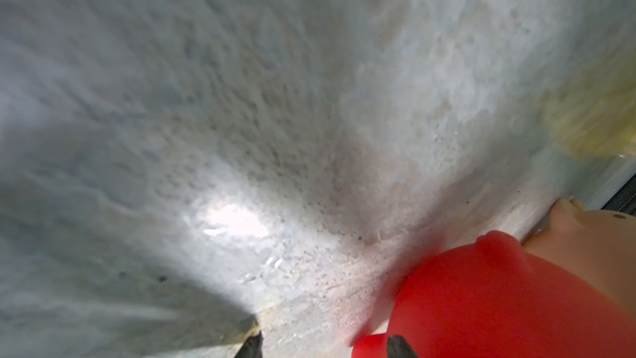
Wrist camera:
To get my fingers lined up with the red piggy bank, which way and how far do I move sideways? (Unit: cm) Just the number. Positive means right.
7.1

